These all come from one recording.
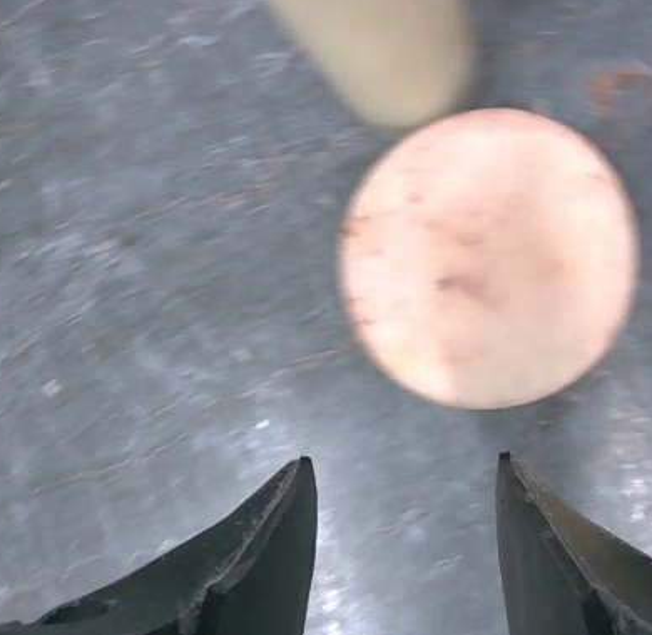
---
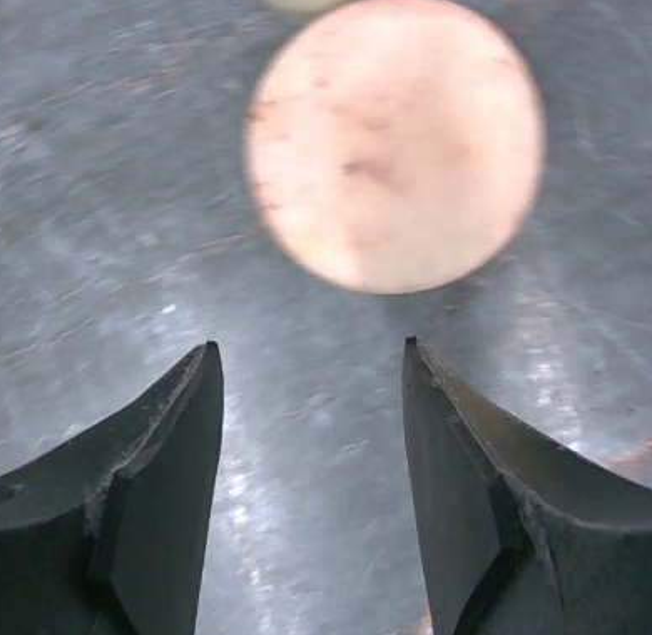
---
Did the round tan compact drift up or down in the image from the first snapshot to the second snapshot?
up
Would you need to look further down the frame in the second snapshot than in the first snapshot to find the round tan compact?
no
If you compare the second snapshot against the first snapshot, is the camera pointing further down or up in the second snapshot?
down
